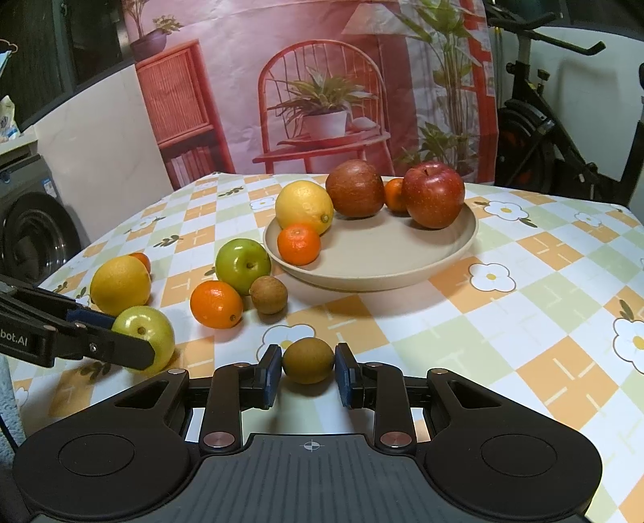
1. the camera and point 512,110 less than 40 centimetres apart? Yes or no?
no
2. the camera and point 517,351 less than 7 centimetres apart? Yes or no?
no
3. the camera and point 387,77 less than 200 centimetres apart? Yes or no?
yes
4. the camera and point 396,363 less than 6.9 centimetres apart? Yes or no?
no
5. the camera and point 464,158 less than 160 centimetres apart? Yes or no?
yes
